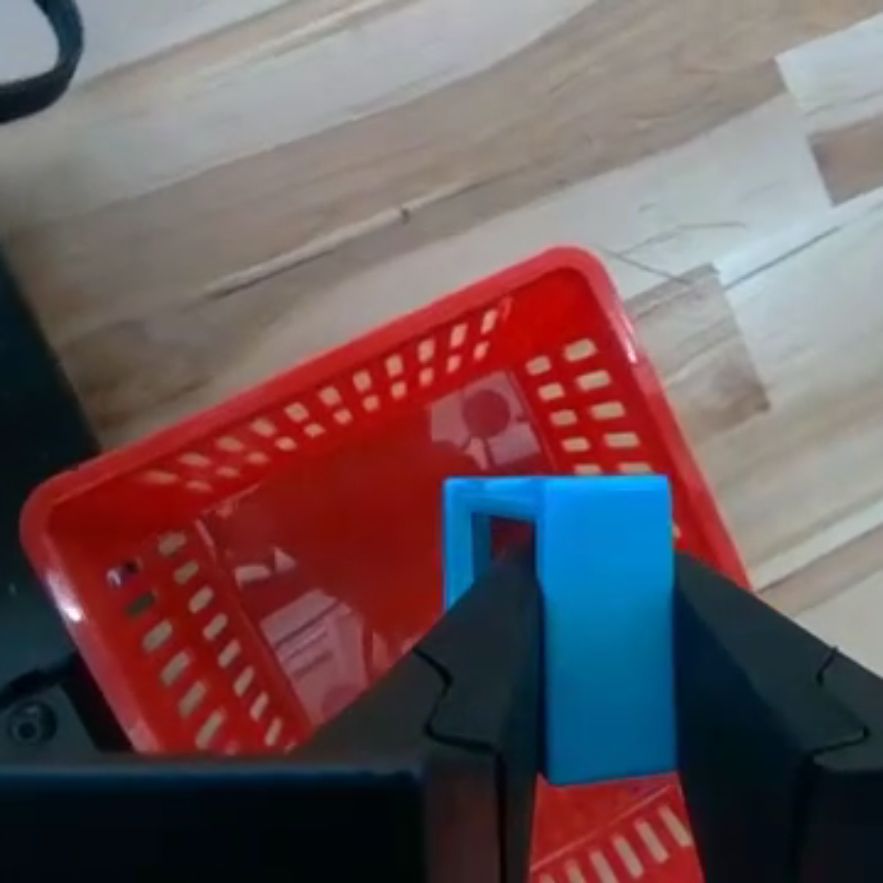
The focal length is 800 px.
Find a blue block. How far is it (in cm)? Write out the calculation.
Position in the image: (602, 531)
Edge pixels: (556, 478), (560, 787)
Apparent size = sqrt((560 - 556)**2 + (787 - 478)**2) = 309 px
Actual size ~ 3.3 cm
Depth = focal length * actual size / apparent size = 800 * 3.3 / 309 = 8.5 cm
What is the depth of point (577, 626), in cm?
8.6
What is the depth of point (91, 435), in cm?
16.6
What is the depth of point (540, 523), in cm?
8.9
